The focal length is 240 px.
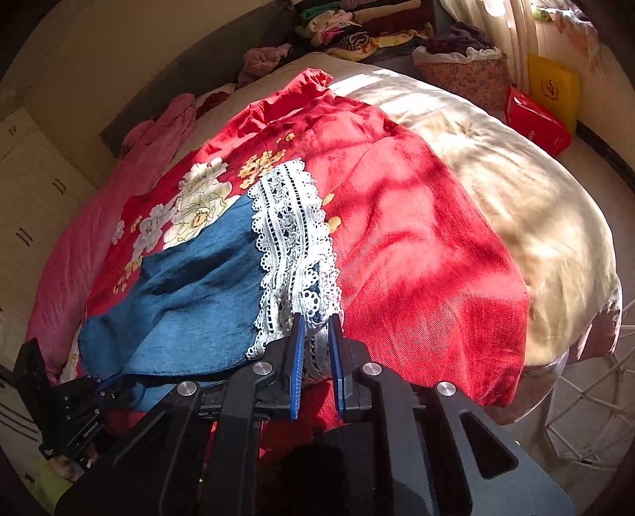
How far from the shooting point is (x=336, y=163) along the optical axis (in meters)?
0.265

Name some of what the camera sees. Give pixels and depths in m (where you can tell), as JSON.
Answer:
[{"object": "white wire chair", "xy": [587, 404]}, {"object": "lace hem", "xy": [293, 237]}, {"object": "cream duvet", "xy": [516, 174], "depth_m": 0.169}, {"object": "red box", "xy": [539, 123]}, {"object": "denim", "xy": [190, 293], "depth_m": 0.245}, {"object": "yellow bag", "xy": [553, 91]}]

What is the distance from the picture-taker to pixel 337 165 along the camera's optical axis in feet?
0.866

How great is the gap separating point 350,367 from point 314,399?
7.2 centimetres

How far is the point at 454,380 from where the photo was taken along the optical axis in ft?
0.363

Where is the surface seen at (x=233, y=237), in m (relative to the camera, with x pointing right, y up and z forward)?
(-0.085, 0.024, 0.245)

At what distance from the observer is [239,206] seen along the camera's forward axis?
26.6cm

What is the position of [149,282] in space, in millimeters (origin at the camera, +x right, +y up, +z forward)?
(-236, -31, 289)

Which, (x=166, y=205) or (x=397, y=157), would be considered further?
(x=166, y=205)

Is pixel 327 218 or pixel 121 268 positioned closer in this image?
pixel 327 218

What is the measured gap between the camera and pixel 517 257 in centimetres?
13.4

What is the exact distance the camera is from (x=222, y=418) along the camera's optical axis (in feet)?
0.177

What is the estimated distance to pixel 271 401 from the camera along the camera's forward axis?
0.220 feet

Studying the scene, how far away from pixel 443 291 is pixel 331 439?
0.114m

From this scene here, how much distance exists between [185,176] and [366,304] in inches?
20.82

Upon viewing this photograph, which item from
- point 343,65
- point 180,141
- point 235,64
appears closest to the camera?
point 343,65

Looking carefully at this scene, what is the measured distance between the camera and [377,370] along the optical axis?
0.252ft

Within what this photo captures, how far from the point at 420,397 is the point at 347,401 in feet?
0.088
